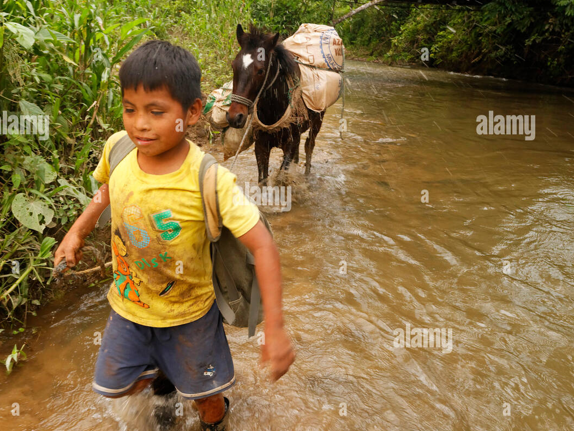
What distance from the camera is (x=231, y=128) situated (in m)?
4.61

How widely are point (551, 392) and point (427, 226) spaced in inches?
87.0

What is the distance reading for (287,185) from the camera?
5.51 meters

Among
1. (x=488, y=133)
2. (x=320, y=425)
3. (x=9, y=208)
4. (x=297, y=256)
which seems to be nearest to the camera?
(x=320, y=425)

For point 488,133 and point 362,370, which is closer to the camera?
point 362,370

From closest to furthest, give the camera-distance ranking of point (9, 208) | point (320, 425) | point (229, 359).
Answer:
point (229, 359)
point (320, 425)
point (9, 208)

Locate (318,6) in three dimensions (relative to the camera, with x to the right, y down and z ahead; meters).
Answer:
(0.84, -5.67, 12.55)

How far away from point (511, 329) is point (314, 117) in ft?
10.7

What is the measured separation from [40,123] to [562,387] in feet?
12.0

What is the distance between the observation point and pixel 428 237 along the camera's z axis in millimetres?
4431

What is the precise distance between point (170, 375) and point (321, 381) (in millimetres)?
1087

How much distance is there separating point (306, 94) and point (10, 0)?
9.56 feet

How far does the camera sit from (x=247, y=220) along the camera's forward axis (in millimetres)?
1556

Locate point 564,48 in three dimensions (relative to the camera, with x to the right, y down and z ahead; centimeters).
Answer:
(769, -463, 1319)

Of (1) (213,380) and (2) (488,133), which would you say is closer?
(1) (213,380)

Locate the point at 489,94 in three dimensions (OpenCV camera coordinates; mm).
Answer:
(5386, -3236, 12566)

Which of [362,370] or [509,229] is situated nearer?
[362,370]

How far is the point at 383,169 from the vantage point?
639 centimetres

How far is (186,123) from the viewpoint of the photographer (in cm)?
161

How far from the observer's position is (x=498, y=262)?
4.01m

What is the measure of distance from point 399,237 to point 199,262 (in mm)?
3037

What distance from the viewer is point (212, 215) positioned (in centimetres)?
160

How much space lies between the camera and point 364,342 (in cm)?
298
